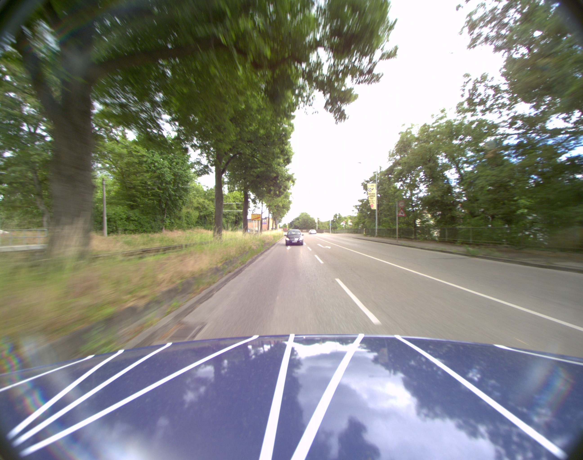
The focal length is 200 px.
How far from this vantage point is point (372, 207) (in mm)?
30528

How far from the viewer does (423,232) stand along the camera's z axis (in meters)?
18.6

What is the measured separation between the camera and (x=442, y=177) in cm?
1619

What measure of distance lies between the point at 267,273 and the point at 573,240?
1247cm

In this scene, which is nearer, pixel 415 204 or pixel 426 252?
pixel 426 252

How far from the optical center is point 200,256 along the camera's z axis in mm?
8228

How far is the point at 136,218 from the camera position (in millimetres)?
22353

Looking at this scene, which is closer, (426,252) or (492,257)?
(492,257)

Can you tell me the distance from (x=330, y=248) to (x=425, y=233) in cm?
970

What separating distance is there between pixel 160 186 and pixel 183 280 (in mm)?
23781

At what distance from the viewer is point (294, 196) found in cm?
3576

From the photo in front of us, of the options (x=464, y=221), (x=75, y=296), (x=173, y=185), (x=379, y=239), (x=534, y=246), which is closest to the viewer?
(x=75, y=296)

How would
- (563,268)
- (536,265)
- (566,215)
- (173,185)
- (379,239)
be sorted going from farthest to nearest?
1. (173,185)
2. (379,239)
3. (566,215)
4. (536,265)
5. (563,268)

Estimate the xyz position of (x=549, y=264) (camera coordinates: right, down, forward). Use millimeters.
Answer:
(9258, 1157, 7388)

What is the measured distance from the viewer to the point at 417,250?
13.9m

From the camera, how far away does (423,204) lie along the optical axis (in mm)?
17610

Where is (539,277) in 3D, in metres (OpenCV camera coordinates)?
(7.54, 1.38, 6.25)

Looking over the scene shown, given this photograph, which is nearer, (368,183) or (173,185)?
(173,185)

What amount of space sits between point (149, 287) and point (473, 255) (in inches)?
501

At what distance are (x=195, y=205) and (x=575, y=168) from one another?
143ft

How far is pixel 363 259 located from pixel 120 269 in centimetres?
952

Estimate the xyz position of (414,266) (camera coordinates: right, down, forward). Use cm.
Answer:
(503, 142, 843)

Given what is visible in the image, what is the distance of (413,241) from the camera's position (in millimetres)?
19515
